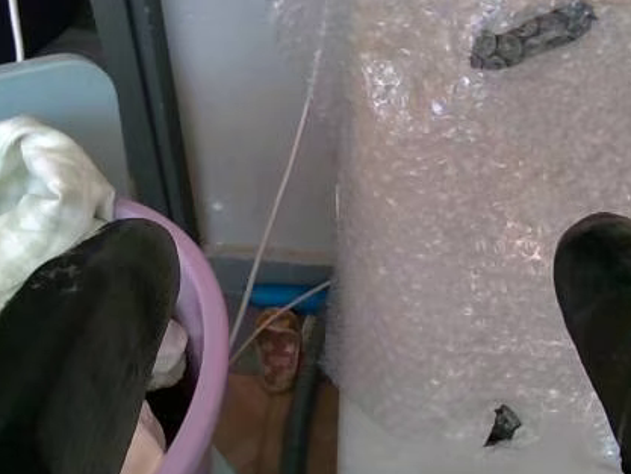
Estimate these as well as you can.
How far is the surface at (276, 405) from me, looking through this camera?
0.982 meters.
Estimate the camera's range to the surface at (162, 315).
0.101 meters.
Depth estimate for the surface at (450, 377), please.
0.372 meters.
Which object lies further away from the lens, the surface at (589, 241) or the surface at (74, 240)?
The surface at (74, 240).
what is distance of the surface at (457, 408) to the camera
0.384 meters.
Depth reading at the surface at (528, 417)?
0.368 meters.
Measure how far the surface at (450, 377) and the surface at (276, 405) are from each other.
0.653 meters.
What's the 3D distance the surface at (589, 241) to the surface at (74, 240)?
0.366 meters.
